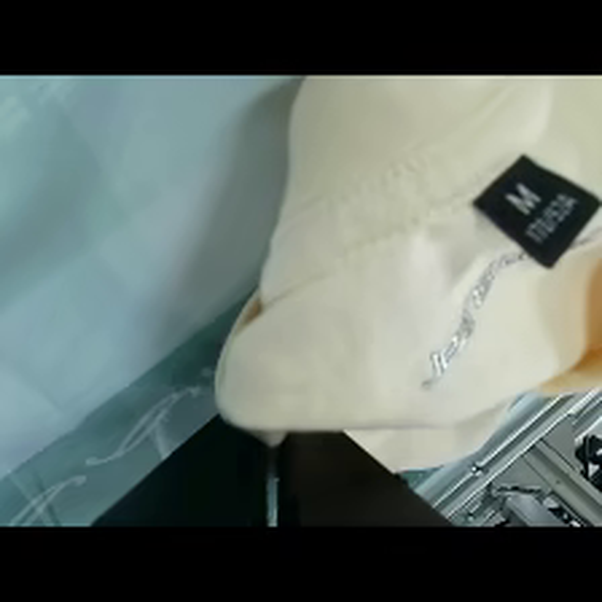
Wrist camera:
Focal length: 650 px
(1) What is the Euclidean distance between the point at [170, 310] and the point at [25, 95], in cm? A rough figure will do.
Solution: approx. 6 cm
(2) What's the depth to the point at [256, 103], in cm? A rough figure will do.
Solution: approx. 12 cm
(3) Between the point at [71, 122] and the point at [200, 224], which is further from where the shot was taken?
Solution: the point at [200, 224]
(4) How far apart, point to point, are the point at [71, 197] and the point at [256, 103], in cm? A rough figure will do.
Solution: approx. 4 cm
